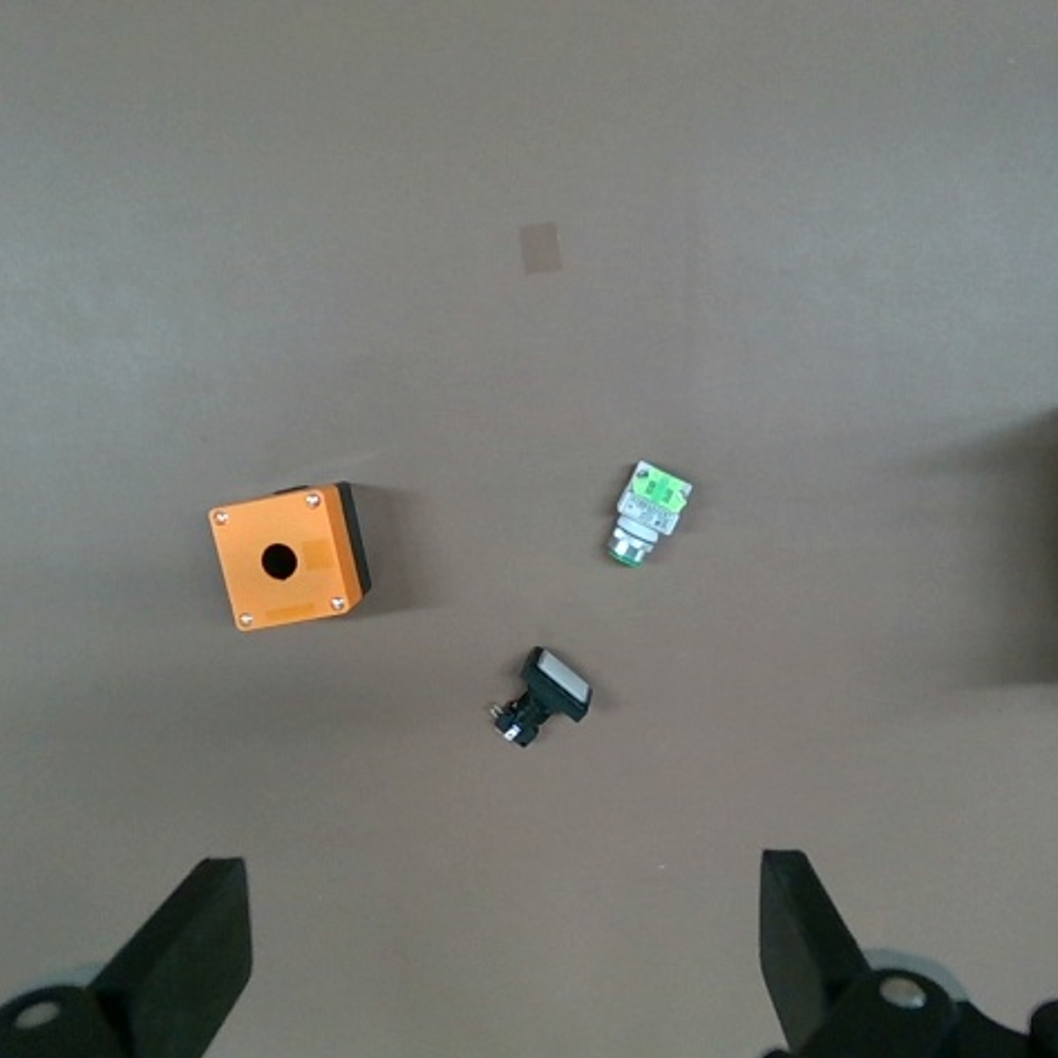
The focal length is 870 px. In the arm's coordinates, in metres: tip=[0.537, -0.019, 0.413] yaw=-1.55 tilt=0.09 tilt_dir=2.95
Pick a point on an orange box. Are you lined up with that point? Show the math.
Orange box: at (291, 558)
Where the gripper would land: (560, 529)
Error right in the image ≈ -0.163 m
Error up in the image ≈ -0.006 m
Image right, in the arm's axes = (cos(yaw), sin(yaw)) = (cos(-1.55), sin(-1.55)) = (0.021, -1.000)
Image up, in the arm's axes = (-sin(yaw), cos(yaw)) = (1.000, 0.021)
Move = error right × image right + error up × image up = -0.163 × (0.021, -1.000) + (-0.006) × (1.000, 0.021) = (-0.009, 0.163) m
Goal = tip + move = (0.537, -0.019) + (-0.009, 0.163) = (0.528, 0.144) m
Distance to move = √((-0.009)² + 0.163²) = 0.163 m
Lined up (within 0.02 m)? 0.163 ≥ 0.02, so no
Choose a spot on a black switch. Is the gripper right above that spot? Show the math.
Black switch: at (544, 696)
Where the gripper would land: (560, 529)
Error right in the image ≈ -0.012 m
Error up in the image ≈ -0.107 m
Image right, in the arm's axes = (cos(yaw), sin(yaw)) = (cos(-1.55), sin(-1.55)) = (0.021, -1.000)
Image up, in the arm's axes = (-sin(yaw), cos(yaw)) = (1.000, 0.021)
Move = error right × image right + error up × image up = -0.012 × (0.021, -1.000) + (-0.107) × (1.000, 0.021) = (-0.107, 0.010) m
Goal = tip + move = (0.537, -0.019) + (-0.107, 0.010) = (0.430, -0.009) m
Distance to move = √((-0.107)² + 0.010²) = 0.107 m
Lined up (within 0.02 m)? 0.107 ≥ 0.02, so no
